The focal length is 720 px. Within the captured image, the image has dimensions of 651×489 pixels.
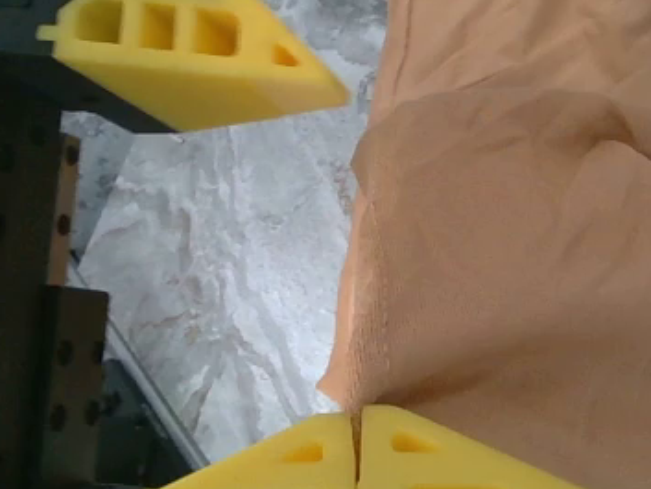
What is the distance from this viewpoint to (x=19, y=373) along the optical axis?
174 millimetres

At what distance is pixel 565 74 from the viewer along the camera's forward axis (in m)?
0.348

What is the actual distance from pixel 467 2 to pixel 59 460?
1.097 feet

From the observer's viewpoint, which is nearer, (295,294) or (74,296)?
(74,296)

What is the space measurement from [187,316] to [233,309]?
59mm

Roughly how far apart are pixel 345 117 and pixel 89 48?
1.106ft

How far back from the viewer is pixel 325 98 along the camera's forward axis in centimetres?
16.3

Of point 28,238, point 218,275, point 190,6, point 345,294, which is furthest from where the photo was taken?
point 218,275

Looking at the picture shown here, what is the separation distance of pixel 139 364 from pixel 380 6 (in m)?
0.345

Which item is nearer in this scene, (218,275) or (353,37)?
(353,37)

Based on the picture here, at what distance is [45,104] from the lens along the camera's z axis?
0.179 metres

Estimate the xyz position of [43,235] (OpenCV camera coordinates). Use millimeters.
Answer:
(-70, -3, 182)

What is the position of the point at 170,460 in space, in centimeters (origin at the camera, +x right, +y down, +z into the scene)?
(-10.9, 15.1, 52.7)

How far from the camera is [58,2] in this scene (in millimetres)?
150

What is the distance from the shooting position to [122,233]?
68.5cm

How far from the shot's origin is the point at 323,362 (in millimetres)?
441

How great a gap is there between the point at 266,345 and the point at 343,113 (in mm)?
163

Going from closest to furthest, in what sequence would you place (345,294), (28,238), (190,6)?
1. (190,6)
2. (28,238)
3. (345,294)

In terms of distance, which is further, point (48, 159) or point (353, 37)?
point (353, 37)

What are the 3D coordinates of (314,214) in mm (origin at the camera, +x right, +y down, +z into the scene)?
(-7, -20, 480)

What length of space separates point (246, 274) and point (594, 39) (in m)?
0.289

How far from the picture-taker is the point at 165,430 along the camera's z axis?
1.798 ft

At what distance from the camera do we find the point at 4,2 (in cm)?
15.1
